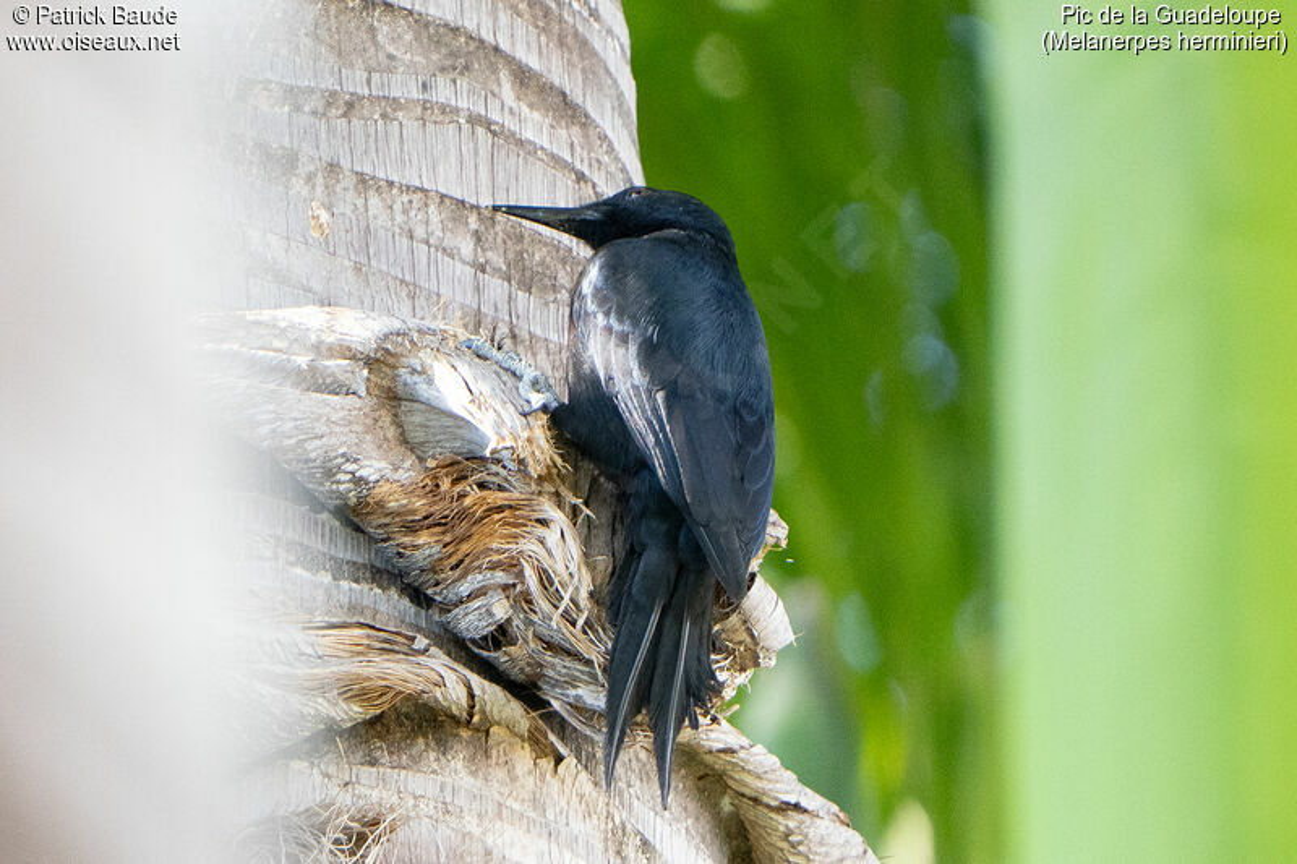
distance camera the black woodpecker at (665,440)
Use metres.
It's roughly 0.690m from the lens.
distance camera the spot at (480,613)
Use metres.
It's roughly 0.589m from the lens.
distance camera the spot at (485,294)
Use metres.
It's roughly 0.652m from the lens.
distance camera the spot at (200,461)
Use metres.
It's roughly 0.541m from the lens.
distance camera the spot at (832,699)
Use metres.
It's roughly 0.899m from the lens.
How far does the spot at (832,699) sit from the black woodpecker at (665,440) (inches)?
My estimate is 10.1in.
